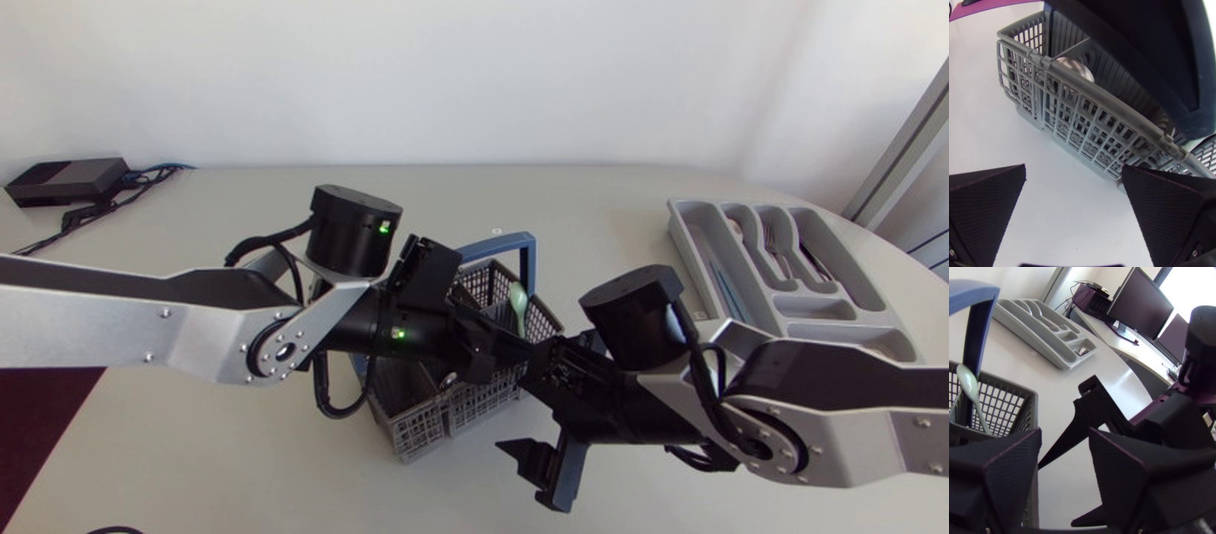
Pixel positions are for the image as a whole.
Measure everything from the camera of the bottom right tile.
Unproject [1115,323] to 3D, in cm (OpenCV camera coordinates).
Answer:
(31.9, -69.9, 141.8)

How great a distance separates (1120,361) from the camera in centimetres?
79.2

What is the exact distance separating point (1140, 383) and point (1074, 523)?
0.69 metres

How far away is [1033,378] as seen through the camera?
0.37m

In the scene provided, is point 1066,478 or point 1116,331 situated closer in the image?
point 1066,478

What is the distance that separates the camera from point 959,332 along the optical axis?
0.32m

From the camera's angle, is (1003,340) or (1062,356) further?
(1062,356)

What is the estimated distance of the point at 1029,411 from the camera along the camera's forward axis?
160mm

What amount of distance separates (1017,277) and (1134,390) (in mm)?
876

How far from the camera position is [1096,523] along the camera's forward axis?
12.7cm

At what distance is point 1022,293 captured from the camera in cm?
86.9

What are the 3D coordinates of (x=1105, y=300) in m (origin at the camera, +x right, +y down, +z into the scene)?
(0.206, -0.792, 1.161)

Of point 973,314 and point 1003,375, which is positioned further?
point 1003,375

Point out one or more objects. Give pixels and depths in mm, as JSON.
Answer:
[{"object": "organizer", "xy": [1045, 330], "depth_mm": 478}, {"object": "spoon", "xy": [971, 385], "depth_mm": 122}]

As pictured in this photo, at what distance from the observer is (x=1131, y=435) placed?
0.13m

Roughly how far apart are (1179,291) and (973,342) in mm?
2419

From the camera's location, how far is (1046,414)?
31.8cm

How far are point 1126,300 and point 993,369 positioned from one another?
43.07 inches
